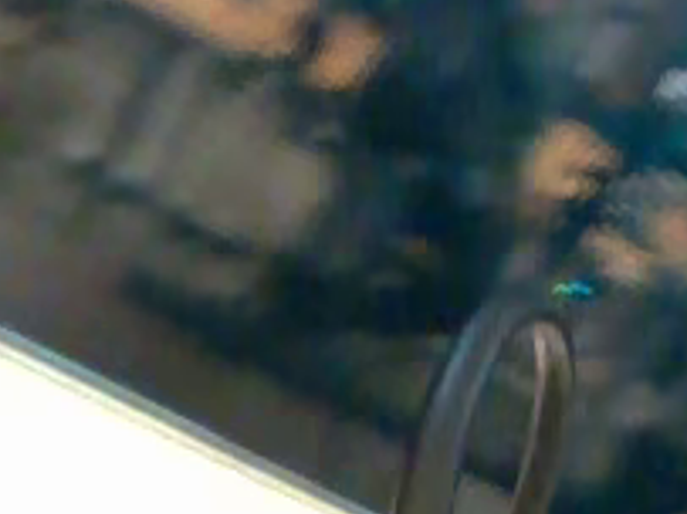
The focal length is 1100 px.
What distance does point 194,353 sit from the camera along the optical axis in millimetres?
1676

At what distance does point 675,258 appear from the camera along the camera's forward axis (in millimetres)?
1812

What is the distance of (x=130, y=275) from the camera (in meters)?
1.736

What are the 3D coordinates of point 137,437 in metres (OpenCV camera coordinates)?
(-0.098, 0.087, 0.543)

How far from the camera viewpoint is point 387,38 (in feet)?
5.649

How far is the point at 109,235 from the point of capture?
69.56 inches

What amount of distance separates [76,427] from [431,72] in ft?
4.203

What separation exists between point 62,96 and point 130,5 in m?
0.177

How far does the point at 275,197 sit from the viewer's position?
5.810ft

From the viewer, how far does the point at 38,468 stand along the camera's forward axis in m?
0.528

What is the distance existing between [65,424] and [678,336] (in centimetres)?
147.3

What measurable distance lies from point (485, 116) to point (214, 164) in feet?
1.435

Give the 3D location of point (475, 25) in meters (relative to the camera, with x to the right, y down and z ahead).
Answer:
(0.211, -0.367, 1.717)

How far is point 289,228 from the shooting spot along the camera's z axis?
5.856 ft

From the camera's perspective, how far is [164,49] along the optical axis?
172.7cm

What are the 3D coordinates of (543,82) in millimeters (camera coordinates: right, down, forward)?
(323, -280, 1739)
